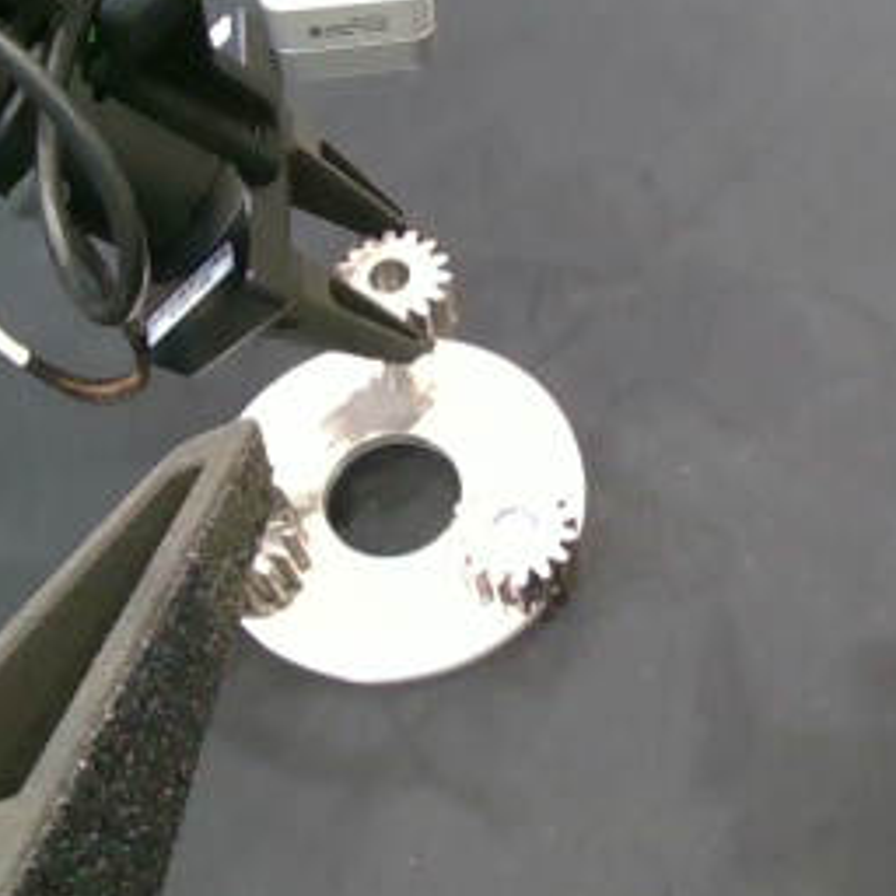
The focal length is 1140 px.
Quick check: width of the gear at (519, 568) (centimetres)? About 4 cm across.
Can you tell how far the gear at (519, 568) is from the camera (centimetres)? Looks like 38 cm.
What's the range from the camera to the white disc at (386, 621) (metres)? 0.39 m from the camera.
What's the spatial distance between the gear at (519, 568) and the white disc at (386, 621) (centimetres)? ~5 cm
